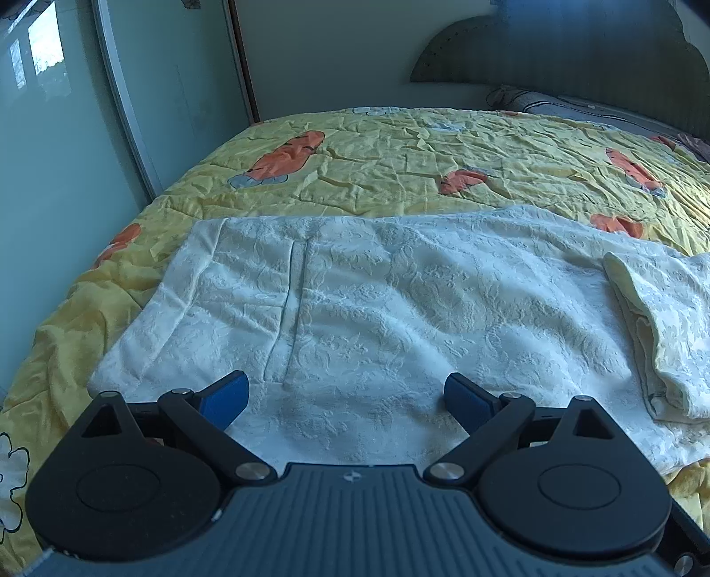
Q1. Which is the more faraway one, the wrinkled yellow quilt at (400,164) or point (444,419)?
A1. Between the wrinkled yellow quilt at (400,164) and point (444,419), the more distant from the lens is the wrinkled yellow quilt at (400,164).

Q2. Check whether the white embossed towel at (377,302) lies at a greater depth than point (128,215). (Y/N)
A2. N

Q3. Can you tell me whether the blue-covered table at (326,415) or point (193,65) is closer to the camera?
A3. I don't see a blue-covered table.

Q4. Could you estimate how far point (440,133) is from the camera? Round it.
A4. Measured from the camera, point (440,133) is 50 centimetres away.

